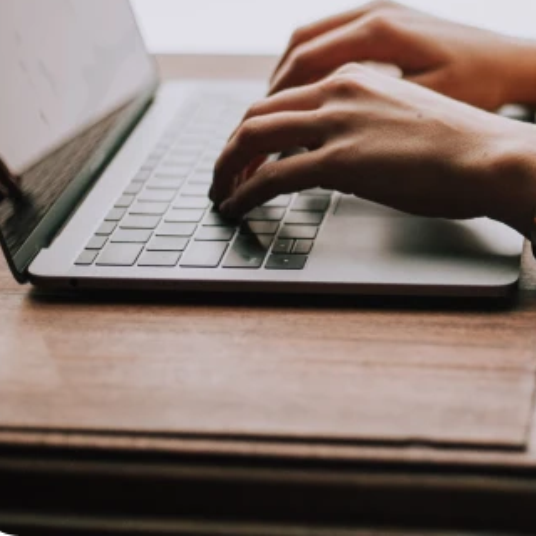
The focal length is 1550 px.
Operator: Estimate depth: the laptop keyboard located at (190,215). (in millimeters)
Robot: 771 mm
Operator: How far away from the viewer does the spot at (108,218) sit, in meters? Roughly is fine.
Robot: 0.77 m
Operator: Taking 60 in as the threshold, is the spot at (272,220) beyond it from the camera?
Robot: no
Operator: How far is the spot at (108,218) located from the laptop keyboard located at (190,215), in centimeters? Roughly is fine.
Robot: 4 cm
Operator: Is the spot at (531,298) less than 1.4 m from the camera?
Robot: yes
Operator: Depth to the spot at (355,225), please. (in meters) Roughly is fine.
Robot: 0.75 m
